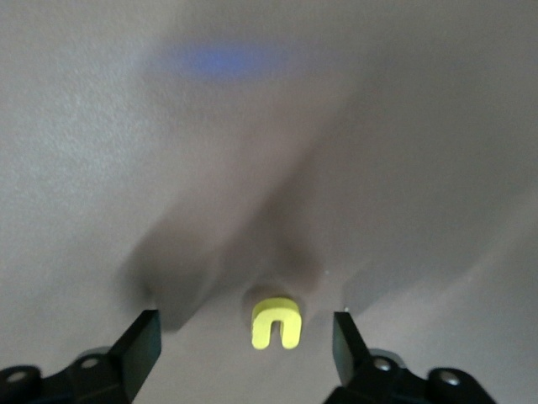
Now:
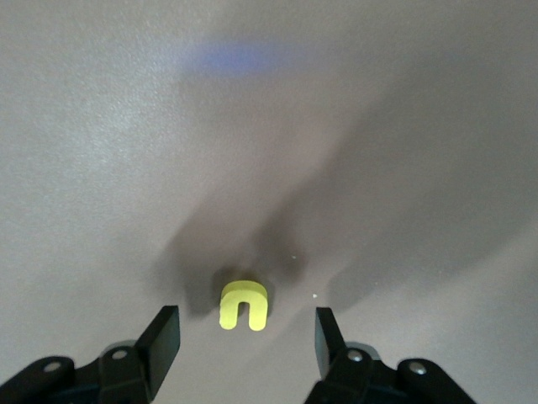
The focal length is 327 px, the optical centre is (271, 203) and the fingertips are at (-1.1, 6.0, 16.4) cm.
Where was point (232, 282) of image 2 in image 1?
[263, 300]
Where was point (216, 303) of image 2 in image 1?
[247, 322]
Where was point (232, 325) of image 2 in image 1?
[265, 344]
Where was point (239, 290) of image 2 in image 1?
[273, 309]
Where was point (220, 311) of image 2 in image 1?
[253, 331]
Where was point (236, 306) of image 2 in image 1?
[269, 325]
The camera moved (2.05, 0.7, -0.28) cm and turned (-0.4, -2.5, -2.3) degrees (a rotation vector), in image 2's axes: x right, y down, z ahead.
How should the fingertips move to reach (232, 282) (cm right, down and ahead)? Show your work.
Same point in image 1: (263, 300)
Lens distortion: small
Corrected for the turn = (263, 300) rotated by (0.4, 2.5, 2.3) degrees = (273, 297)
Shift in x = 273 − 232 = 41 px
Pixels from centre = 273 − 271 = 2 px
Depth = (focal length × move right − pixels from centre × move ahead) ÷ shift = (327 × 2.05 − 2 × (-0.28)) ÷ 41 = (670.35 − (-0.56)) ÷ 41 = 670.91 ÷ 41 = 16.4 cm
Right of the camera = (x − centre x) × depth ÷ focal length = (232 − 271) × 16.4 ÷ 327 = -2.0 cm
Down from the camera = (y − centre y) × depth ÷ focal length = (282 − 203) × 16.4 ÷ 327 = 4.0 cm
Offset = (right, down, depth) − fingertips = (-2.0, 4.0, 16.4) − (-1.1, 6.0, 16.4) = (-0.9, -2.0, 0.0) cm
If I closed now, would that point be between the fingertips? no
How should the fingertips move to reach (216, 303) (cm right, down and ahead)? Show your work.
Same point in image 1: (247, 322)
Lens distortion: small
Corrected for the turn = (247, 322) rotated by (0.4, 2.5, 2.3) degrees = (257, 318)
Shift in x = 257 − 216 = 41 px
Pixels from centre = 257 − 271 = -14 px
Depth = (focal length × move right − pixels from centre × move ahead) ÷ shift = (327 × 2.05 − (-14) × (-0.28)) ÷ 41 = (670.35 − 3.92) ÷ 41 = 666.43 ÷ 41 = 16.3 cm
Right of the camera = (x − centre x) × depth ÷ focal length = (216 − 271) × 16.3 ÷ 327 = -2.7 cm
Down from the camera = (y − centre y) × depth ÷ focal length = (303 − 203) × 16.3 ÷ 327 = 5.0 cm
Offset = (right, down, depth) − fingertips = (-2.7, 5.0, 16.3) − (-1.1, 6.0, 16.4) = (-1.6, -1.0, -0.1) cm
If I closed now, would that point be between the fingertips? maybe
